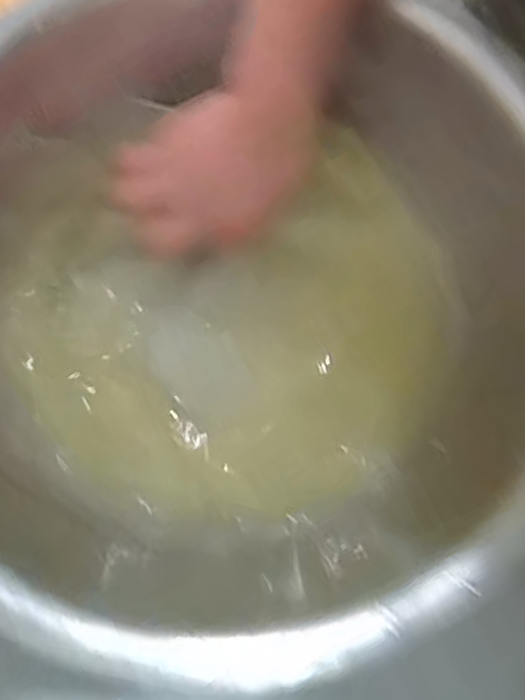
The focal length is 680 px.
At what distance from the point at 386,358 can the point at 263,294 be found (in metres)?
0.103

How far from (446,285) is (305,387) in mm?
130

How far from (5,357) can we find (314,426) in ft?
0.698

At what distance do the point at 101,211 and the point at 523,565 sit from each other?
35.8 centimetres

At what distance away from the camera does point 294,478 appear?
460 mm

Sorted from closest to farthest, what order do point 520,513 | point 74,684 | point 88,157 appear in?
1. point 520,513
2. point 74,684
3. point 88,157

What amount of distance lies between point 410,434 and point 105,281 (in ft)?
0.783

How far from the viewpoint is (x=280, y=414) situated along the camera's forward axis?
0.488m

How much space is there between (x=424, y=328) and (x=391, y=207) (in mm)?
105

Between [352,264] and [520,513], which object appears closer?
[520,513]

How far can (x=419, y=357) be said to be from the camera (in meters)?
0.491

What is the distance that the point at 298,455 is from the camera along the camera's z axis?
0.469 meters

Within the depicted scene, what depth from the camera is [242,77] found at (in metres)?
0.432

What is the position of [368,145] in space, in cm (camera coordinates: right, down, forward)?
(8.7, -16.9, 54.2)

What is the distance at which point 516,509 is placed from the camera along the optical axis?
34.8cm

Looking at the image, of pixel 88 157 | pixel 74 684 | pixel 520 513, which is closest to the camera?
pixel 520 513

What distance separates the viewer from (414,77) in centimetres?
53.2

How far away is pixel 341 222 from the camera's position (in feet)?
1.763

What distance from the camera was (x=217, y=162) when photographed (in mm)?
454

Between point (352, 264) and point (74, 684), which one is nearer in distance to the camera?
point (74, 684)

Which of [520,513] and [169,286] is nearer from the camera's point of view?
[520,513]

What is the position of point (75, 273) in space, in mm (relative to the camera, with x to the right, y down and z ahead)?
(-137, -59, 493)

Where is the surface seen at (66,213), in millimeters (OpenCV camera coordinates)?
(-145, -103, 492)
